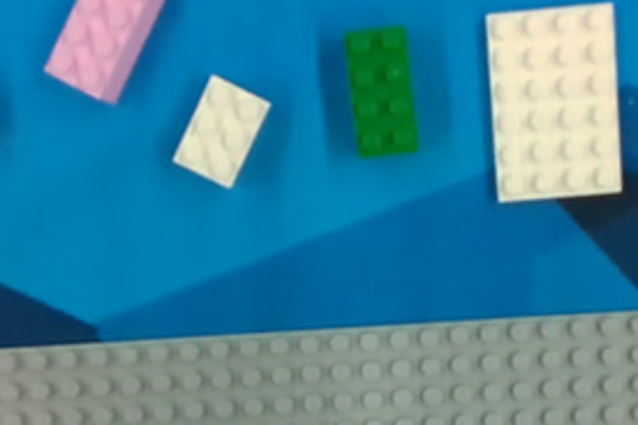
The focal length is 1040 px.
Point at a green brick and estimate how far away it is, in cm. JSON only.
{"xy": [384, 107], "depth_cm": 26.4}
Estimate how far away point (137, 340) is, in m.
0.280
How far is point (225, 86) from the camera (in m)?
0.264
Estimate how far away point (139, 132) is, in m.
0.275
